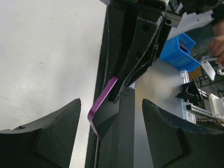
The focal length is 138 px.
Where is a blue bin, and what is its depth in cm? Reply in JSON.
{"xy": [178, 52], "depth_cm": 65.1}
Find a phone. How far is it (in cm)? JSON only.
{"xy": [104, 105], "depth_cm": 17.8}
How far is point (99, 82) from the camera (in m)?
0.459
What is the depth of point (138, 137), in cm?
48.0
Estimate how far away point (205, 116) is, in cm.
82.3
